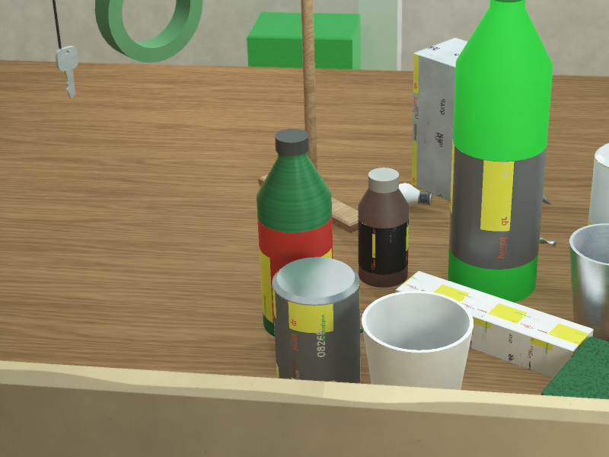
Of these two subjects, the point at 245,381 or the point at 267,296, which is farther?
the point at 267,296

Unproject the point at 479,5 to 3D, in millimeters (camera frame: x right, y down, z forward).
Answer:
(542, -691, 3642)

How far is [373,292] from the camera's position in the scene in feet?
3.84

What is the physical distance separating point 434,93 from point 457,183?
0.700ft

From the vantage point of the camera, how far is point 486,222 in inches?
43.50

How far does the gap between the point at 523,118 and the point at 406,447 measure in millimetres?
521

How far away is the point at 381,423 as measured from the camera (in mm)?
593

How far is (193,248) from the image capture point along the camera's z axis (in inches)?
49.60

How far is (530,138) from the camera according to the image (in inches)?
41.99

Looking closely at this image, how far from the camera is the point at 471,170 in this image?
108.9cm

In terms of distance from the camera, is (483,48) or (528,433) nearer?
(528,433)

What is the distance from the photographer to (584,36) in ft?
11.97

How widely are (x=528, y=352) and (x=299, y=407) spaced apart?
491 millimetres

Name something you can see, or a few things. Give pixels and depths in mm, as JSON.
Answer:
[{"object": "key", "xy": [68, 66], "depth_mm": 1059}]

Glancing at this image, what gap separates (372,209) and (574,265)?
20.5cm

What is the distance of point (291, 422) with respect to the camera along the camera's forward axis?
60.1cm

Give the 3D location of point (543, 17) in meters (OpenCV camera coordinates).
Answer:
(0.739, -0.652, 3.636)

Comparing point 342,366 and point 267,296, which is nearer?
point 342,366
